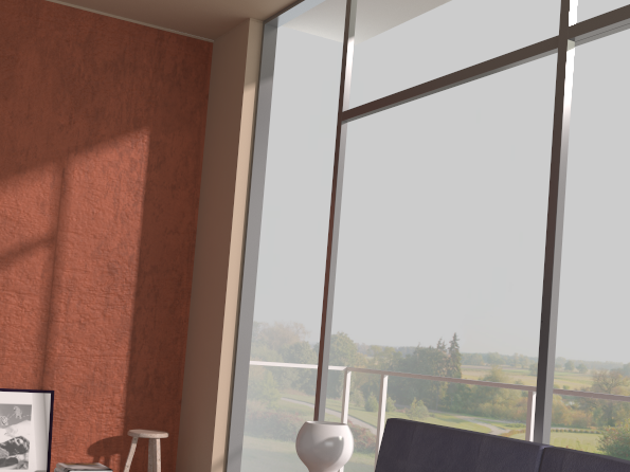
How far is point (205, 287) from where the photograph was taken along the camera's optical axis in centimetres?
593

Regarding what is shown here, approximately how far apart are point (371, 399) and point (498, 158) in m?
6.53

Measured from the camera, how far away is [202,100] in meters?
6.27

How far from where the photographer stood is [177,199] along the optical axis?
614 cm

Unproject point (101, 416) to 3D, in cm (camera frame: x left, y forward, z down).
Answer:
(131, 581, 111)

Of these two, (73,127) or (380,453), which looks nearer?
(380,453)

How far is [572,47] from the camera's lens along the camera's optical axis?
3.41 metres

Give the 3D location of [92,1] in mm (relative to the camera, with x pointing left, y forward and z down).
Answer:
(1326, 5830, -1400)

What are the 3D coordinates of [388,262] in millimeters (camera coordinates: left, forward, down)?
(-1760, 22547, 650)

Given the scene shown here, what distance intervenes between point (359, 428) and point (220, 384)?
56.0 ft

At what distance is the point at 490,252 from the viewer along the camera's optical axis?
870 inches

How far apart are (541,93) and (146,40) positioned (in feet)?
57.9

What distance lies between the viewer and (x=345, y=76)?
495 centimetres

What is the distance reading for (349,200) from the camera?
22.9m

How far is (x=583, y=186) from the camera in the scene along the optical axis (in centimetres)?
2188

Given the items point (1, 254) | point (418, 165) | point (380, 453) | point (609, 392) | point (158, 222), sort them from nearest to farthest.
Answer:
point (380, 453) < point (1, 254) < point (158, 222) < point (609, 392) < point (418, 165)

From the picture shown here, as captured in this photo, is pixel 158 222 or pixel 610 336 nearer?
pixel 158 222

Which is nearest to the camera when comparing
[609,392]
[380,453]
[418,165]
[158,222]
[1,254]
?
[380,453]

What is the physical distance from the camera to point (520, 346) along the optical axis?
854 inches

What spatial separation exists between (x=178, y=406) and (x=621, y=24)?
3886 mm

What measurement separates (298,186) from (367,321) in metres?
3.74

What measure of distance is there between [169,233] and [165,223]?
7cm
